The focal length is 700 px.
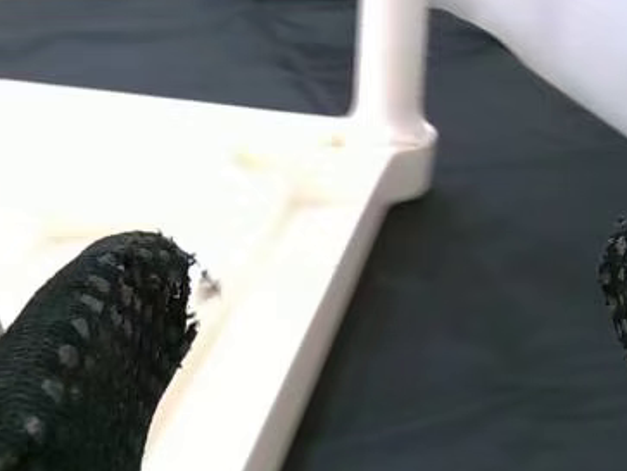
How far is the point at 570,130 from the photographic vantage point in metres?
0.517

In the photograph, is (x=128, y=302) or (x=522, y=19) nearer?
(x=128, y=302)

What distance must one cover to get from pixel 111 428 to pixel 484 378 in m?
0.250

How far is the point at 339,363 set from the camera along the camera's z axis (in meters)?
0.307

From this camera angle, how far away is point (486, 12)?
0.758m

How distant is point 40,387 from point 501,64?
0.618 meters

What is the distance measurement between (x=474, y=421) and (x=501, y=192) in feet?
0.644

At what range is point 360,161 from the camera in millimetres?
400

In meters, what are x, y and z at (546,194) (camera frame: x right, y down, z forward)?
(0.146, -0.026, 0.437)

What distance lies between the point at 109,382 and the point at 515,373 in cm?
25.7

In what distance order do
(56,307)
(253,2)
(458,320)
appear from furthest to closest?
(253,2) > (458,320) > (56,307)

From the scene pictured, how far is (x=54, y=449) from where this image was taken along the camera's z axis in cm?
6.2

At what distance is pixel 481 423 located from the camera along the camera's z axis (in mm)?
278

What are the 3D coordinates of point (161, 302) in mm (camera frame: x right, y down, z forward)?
(-19, 8, 88)

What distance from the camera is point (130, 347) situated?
0.255ft

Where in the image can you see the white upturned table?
(126, 192)

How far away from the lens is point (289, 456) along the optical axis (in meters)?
0.265

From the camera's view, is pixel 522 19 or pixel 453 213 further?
pixel 522 19
